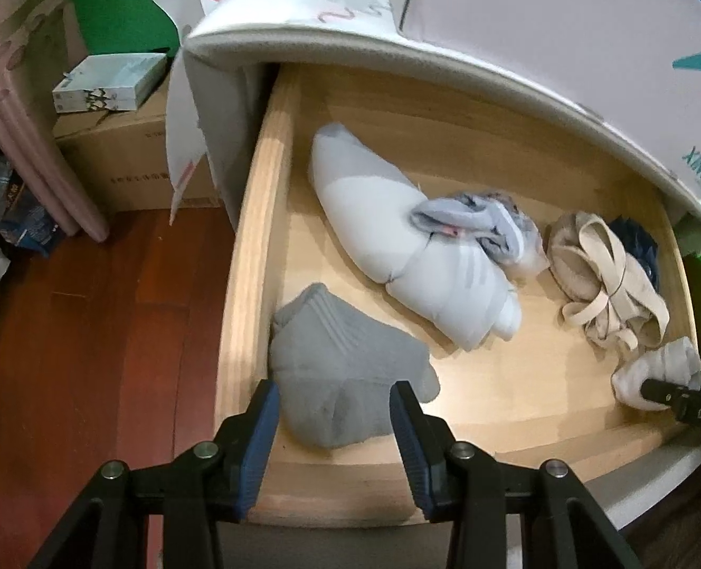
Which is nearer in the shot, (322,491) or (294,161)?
(322,491)

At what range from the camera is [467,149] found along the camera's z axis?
0.29m

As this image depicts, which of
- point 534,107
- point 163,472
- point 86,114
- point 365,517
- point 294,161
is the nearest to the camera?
point 163,472

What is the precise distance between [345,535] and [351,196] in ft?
0.61

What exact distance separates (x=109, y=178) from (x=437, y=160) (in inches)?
21.49

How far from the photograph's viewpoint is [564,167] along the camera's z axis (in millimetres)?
297

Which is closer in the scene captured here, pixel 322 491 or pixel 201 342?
pixel 322 491

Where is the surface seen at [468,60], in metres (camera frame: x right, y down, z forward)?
(0.056, -0.104, 0.117)

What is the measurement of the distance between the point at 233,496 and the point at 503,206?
230mm

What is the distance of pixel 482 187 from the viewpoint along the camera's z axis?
0.28 meters

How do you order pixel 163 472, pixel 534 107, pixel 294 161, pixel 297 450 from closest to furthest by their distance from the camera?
pixel 163 472 → pixel 534 107 → pixel 297 450 → pixel 294 161

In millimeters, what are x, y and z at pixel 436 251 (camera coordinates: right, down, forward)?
(53, -20, 193)

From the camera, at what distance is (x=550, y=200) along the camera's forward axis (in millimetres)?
292

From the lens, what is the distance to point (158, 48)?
15.53 inches

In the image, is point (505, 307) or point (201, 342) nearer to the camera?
point (505, 307)

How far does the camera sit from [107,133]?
13.82 inches

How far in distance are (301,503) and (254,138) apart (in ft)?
0.67

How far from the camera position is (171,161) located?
200 millimetres

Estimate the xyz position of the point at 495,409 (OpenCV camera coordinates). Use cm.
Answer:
(10.9, 9.1, 21.1)

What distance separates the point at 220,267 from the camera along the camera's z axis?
55.1cm

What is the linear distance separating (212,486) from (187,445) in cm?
49.3

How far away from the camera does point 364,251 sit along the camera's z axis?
0.662 ft

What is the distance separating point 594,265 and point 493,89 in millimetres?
165
